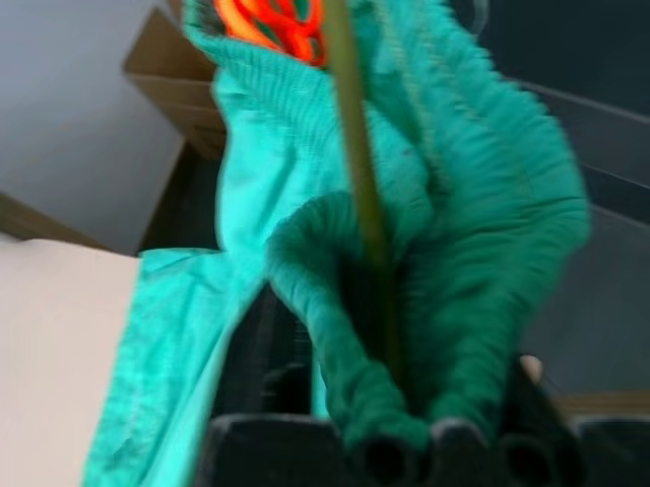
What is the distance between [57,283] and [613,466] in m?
0.404

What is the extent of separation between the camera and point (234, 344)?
6.8cm

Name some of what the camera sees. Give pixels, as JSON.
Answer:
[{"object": "bunched waistband", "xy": [488, 232]}, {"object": "olive wire", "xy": [355, 132]}]

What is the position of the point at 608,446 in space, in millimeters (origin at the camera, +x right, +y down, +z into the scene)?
(40, 29, 56)

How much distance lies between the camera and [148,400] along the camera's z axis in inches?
10.12

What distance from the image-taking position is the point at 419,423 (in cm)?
6.6

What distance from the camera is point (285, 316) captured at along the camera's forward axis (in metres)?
0.069

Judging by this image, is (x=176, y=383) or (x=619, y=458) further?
(x=176, y=383)

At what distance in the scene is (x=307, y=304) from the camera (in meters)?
0.069

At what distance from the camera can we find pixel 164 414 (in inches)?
9.88

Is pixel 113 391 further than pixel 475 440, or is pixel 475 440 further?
pixel 113 391

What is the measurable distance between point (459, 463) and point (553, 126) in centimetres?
7.2

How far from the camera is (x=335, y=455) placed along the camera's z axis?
0.055 m

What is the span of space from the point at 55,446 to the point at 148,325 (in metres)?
0.115

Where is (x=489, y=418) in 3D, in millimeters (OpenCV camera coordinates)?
(31, 32, 74)

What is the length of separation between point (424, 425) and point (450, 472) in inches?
0.43

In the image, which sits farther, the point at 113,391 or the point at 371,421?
the point at 113,391

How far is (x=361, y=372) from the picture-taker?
71 millimetres
